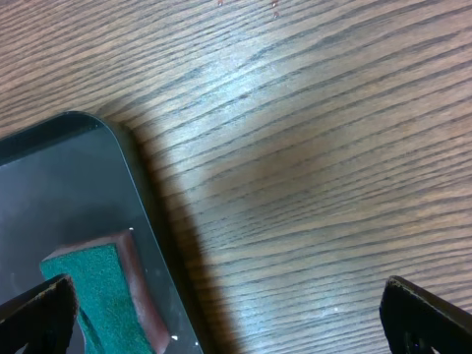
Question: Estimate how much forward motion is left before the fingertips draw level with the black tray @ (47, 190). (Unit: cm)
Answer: Estimated 12.7 centimeters.

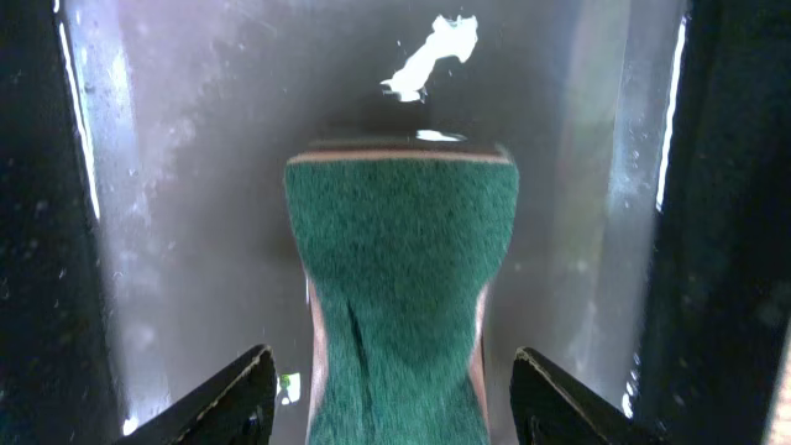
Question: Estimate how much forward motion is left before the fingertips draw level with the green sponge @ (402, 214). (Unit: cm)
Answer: Estimated 1.2 centimeters.

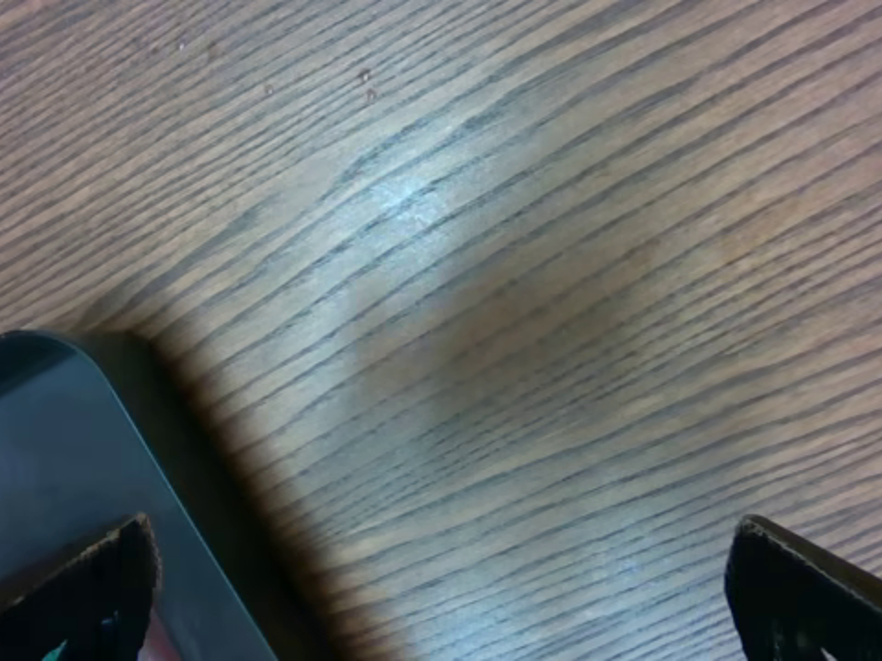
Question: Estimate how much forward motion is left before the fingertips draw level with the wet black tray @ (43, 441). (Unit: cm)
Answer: Estimated 10.7 centimeters.

